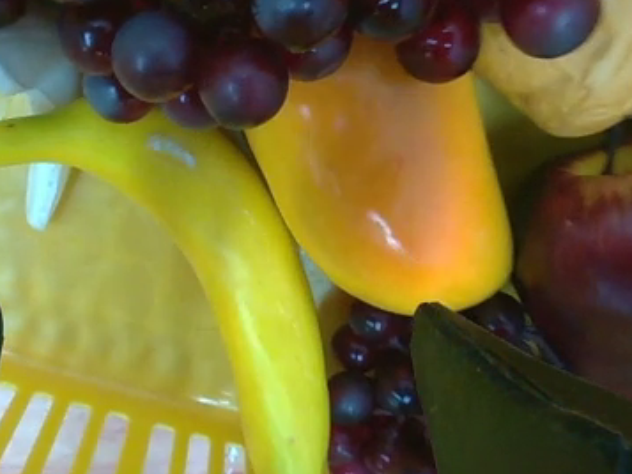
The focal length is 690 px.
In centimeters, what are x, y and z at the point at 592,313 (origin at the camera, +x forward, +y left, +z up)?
(20.2, -7.6, -2.1)

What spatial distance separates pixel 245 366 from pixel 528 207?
100mm

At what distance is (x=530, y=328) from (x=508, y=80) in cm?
7.6

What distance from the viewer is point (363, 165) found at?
188 mm

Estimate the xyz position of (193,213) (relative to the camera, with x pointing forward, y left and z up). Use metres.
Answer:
(0.206, 0.037, 0.007)

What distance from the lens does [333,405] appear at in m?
0.238

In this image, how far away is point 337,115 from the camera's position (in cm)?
18.3

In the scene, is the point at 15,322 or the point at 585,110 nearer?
the point at 585,110

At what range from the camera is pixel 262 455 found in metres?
0.225

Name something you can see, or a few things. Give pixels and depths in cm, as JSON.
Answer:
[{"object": "orange fruit", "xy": [390, 174], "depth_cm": 18.8}, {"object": "yellow banana", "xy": [239, 289], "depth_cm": 21.3}]

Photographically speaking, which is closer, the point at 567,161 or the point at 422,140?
the point at 422,140

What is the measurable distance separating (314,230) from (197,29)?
0.073 m

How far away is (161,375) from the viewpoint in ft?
0.875

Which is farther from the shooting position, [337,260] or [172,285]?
[172,285]

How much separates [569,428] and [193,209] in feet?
0.461

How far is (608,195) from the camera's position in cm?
19.9

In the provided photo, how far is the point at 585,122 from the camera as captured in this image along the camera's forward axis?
0.202 metres

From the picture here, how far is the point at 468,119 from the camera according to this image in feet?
0.617
